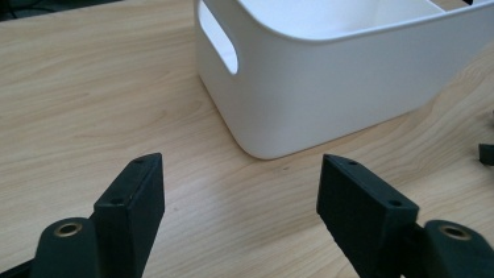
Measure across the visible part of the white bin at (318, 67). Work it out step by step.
Physical span ≈ 24.7 cm
Edge pixels: (203, 79), (448, 79)
Span in the image = 448 - 203 = 245 px
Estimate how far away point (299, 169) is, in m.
0.29
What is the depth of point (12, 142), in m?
0.29
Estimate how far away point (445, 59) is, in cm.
24.7
